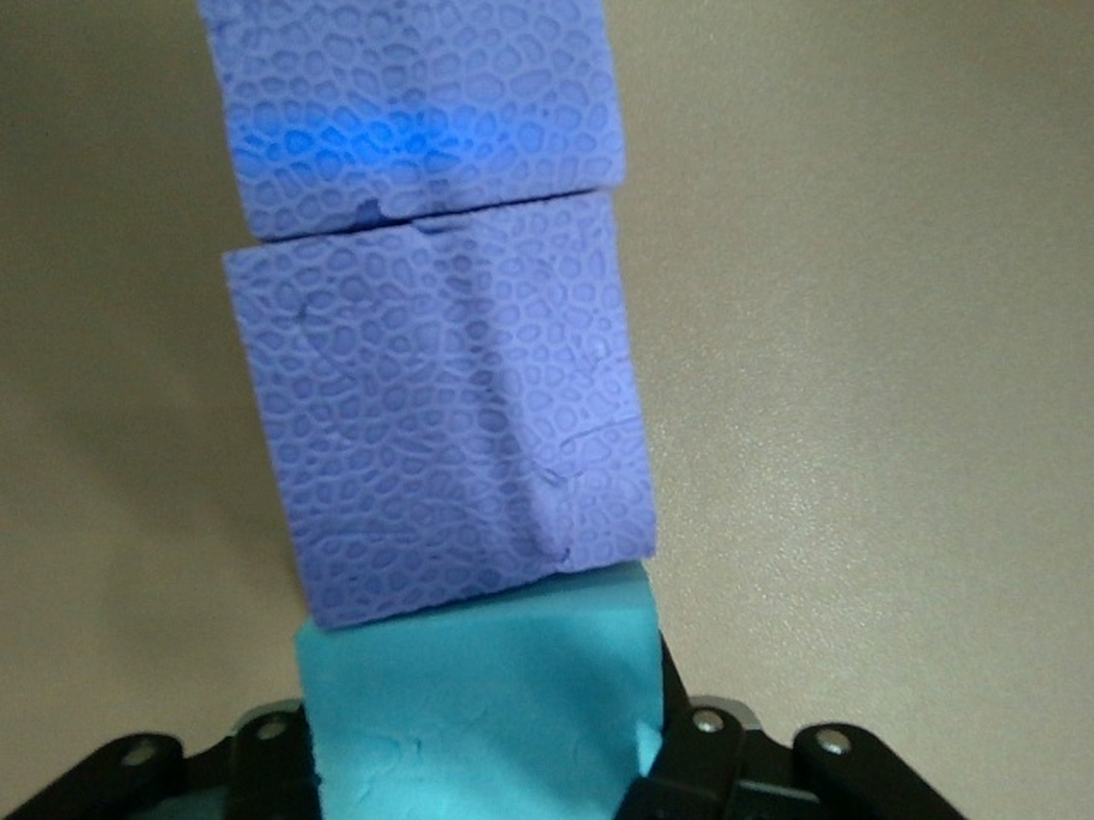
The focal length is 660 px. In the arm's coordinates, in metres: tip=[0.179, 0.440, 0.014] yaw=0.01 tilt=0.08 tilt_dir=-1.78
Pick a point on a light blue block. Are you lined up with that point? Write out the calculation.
Light blue block: at (479, 701)
Going straight down, the gripper lands at: (507, 653)
Offset right in the picture ≈ -0.002 m
Offset up in the picture ≈ 0.018 m (measured parallel to the ground, though from here the point appears below the landing spot)
Picture right, in the arm's axes = (cos(yaw), sin(yaw)) = (cos(0.01), sin(0.01)) = (1.000, 0.010)
Picture up, in the arm's axes = (-sin(yaw), cos(yaw)) = (-0.010, 1.000)
Move = offset right × picture right + offset up × picture up = -0.002 × (1.000, 0.010) + 0.018 × (-0.010, 1.000) = (-0.002, 0.018) m
Target = tip + move = (0.179, 0.440) + (-0.002, 0.018) = (0.177, 0.458) m
Length of the move = √((-0.002)² + 0.018²) = 0.018 m
Lined up (within 0.02 m)? 0.018 < 0.02, so yes
